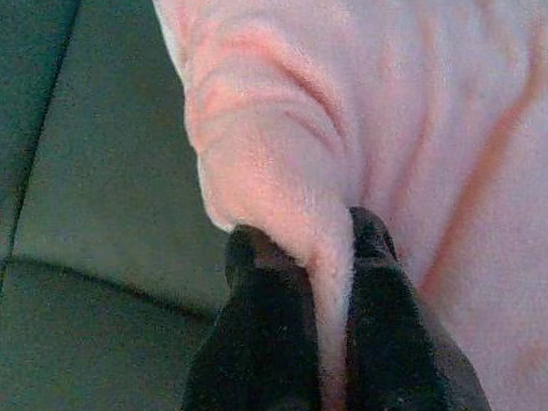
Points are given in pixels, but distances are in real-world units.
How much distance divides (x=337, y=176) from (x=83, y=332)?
0.706 feet

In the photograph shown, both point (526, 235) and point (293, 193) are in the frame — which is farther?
point (526, 235)

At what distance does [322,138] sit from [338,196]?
0.072 ft

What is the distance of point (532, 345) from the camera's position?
8.9 cm

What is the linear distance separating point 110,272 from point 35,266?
41 millimetres

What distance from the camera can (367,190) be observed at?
0.11 metres

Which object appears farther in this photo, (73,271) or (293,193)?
(73,271)

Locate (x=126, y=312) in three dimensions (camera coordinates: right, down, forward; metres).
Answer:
(-0.078, 0.057, 0.271)

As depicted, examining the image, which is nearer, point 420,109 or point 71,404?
point 420,109

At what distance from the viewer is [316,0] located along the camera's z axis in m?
0.11

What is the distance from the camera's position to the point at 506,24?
0.13m

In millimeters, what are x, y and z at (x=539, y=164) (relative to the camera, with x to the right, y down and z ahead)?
(59, -9, 111)

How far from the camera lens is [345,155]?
0.337 ft

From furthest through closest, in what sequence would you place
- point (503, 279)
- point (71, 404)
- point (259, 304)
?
point (71, 404), point (503, 279), point (259, 304)

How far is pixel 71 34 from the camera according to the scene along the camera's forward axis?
35.6 cm

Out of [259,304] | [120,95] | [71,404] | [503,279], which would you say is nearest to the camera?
[259,304]

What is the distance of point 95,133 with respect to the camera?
0.31 meters

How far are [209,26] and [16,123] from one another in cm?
24.5

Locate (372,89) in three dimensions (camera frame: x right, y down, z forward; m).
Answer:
(0.022, -0.025, 0.111)

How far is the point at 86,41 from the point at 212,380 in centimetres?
33.7

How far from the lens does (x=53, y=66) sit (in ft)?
1.12

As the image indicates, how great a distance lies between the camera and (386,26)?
115 millimetres

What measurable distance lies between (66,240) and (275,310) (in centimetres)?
24.4
